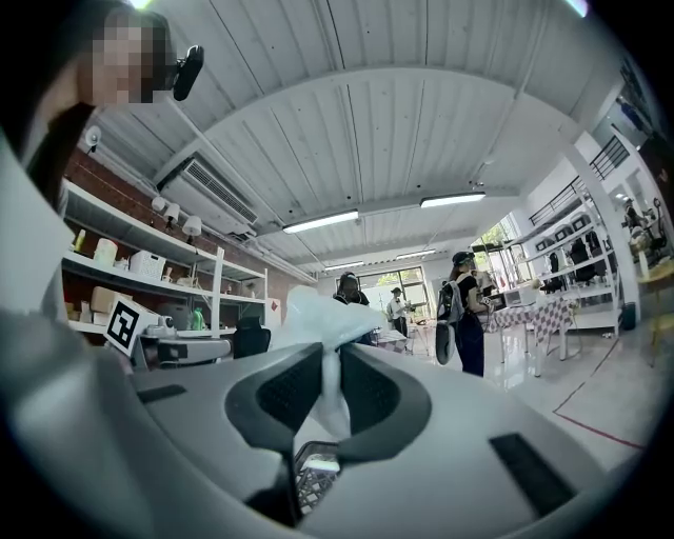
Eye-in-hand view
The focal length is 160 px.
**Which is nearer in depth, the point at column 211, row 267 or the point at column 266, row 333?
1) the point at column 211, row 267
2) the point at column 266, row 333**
2

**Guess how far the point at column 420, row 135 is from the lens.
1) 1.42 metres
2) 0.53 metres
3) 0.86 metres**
1

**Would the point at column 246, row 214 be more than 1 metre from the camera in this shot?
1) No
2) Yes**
2

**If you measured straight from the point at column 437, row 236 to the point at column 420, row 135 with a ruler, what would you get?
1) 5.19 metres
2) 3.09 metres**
2

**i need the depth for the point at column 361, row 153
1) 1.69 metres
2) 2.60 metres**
1

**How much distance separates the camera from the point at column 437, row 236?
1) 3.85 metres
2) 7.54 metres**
1

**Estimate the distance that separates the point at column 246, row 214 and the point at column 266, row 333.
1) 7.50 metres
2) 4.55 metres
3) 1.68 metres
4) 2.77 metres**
3

